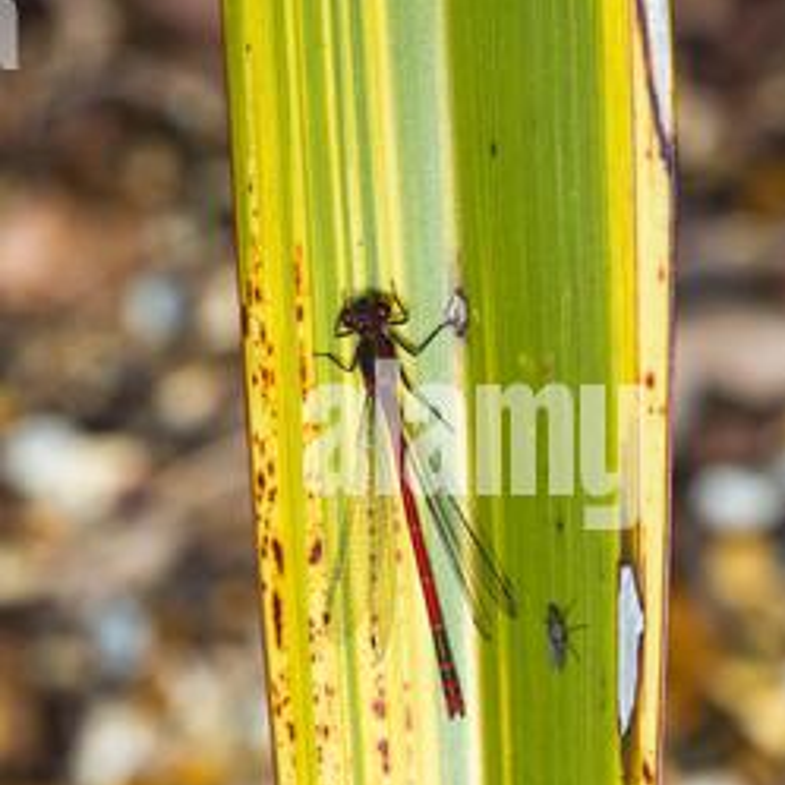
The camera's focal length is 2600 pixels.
Prompt: What's the depth of the surface at (294, 225) in this frame? No need to be exact. Answer in a sentence.
Response: The surface at (294, 225) has a depth from the camera of 0.22m.

Prompt: Work out how far the white pebble seen at (736, 499) is from the surface at (316, 490). No need to be exact. Answer in a sentence.
Response: The segment joining the white pebble seen at (736, 499) and the surface at (316, 490) has a length of 0.13m.

Prompt: distance from the surface at (581, 524) to the surface at (162, 58)? No need to be exact. Answer in a sentence.
Response: The surface at (581, 524) and the surface at (162, 58) sit about 0.15m from each other.

Prompt: In terms of distance to the camera, which is greater: the white pebble seen at (736, 499) or the surface at (316, 490)? Answer in a sentence.
Response: Ranking the white pebble seen at (736, 499) and the surface at (316, 490) by depth, the farther comes out as the white pebble seen at (736, 499).

Prompt: distance camera the surface at (581, 524)
No need to be exact. Answer in a sentence.
Response: The surface at (581, 524) appears at a camera distance of 0.22m.

Prompt: the camera and the surface at (162, 58) more than 0.2m apart? (Y/N)
Response: Y

